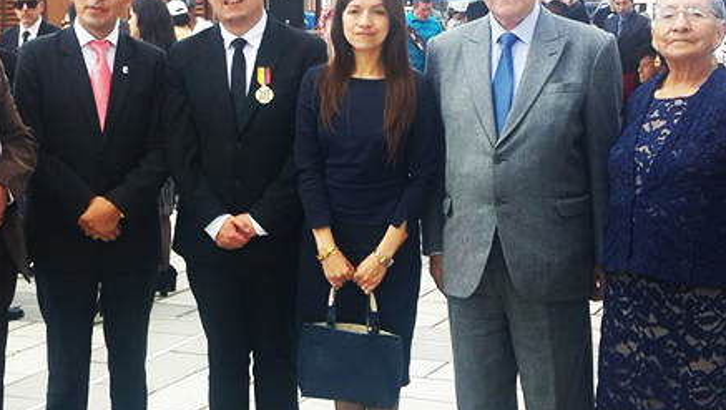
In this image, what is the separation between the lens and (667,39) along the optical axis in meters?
3.59

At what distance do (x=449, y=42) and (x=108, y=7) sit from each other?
1.07 meters

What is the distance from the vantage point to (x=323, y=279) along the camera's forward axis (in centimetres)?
412

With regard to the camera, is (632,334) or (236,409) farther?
(236,409)

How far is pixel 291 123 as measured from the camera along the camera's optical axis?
13.9 feet

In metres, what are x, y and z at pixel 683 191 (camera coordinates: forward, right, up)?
(3.52, 0.80, 0.03)

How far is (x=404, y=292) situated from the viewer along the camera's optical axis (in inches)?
162

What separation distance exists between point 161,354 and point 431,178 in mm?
2885

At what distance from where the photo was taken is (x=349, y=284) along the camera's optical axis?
409 centimetres

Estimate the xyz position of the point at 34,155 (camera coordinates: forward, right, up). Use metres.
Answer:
(4.08, -1.01, 0.15)

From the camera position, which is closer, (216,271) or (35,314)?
(216,271)

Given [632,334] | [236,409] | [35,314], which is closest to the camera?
[632,334]

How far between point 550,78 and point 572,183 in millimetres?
302

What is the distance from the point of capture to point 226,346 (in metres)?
4.29

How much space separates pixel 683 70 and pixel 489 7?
65cm

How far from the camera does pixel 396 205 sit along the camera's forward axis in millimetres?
4020

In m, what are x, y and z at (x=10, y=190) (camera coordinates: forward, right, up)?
(3.93, -1.04, 0.04)

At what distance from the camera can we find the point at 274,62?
4.24 metres

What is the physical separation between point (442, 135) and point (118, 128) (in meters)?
1.01

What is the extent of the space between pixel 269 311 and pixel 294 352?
17 cm

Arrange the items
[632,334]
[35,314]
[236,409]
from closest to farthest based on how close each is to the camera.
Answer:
1. [632,334]
2. [236,409]
3. [35,314]

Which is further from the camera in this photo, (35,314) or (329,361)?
(35,314)

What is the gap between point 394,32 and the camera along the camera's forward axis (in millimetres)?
4028
